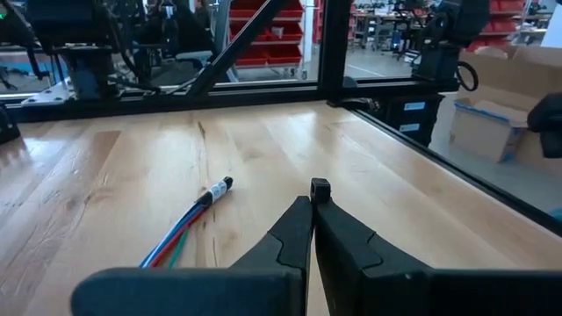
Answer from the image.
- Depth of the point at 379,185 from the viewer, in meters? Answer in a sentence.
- In camera coordinates, the point at 379,185 has a depth of 0.247 meters.
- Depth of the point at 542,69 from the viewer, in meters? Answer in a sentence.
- In camera coordinates, the point at 542,69 has a depth of 2.023 meters.
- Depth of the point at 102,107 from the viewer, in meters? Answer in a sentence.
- In camera coordinates, the point at 102,107 has a depth of 0.393 meters.
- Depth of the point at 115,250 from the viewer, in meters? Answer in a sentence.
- In camera coordinates, the point at 115,250 has a depth of 0.175 meters.
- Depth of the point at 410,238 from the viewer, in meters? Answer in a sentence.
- In camera coordinates, the point at 410,238 has a depth of 0.188 meters.
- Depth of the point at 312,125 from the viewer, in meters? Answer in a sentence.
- In camera coordinates, the point at 312,125 has a depth of 0.376 meters.
